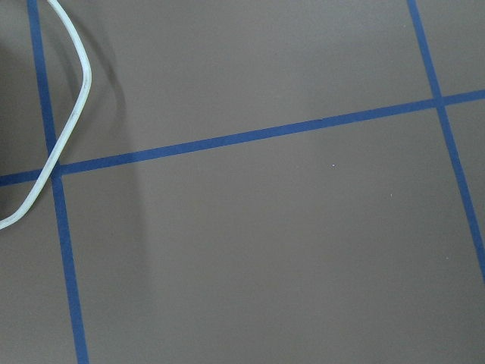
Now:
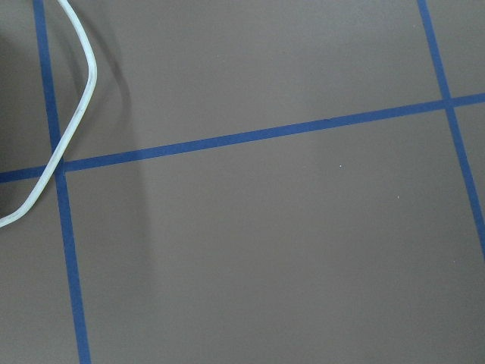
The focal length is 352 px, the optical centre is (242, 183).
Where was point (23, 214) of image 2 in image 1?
[20, 217]
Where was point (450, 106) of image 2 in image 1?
[441, 105]
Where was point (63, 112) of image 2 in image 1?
[58, 116]
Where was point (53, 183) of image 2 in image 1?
[49, 187]
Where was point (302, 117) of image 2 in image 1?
[295, 117]
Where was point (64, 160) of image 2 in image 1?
[59, 163]
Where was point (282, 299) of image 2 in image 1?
[277, 297]
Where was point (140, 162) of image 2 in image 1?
[135, 164]
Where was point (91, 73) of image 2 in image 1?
[85, 76]
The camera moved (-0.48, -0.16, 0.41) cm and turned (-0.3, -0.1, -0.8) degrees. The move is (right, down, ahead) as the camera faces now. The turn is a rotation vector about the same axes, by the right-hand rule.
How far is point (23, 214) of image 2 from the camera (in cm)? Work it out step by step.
Match in image 1: (20, 217)
Lens distortion: small
Without the rotation = (20, 217) rotated by (0.3, 0.1, 0.8) degrees = (21, 212)
Parallax in x = 21 − 23 = -2 px, too small to triangulate
Depth ≈ 31.7 cm
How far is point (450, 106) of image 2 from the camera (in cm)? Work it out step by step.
Match in image 1: (441, 105)
Lens distortion: small
Without the rotation = (441, 105) rotated by (0.3, 0.1, 0.8) degrees = (443, 106)
Parallax in x = 443 − 450 = -7 px, too small to triangulate
Depth ≈ 37.4 cm
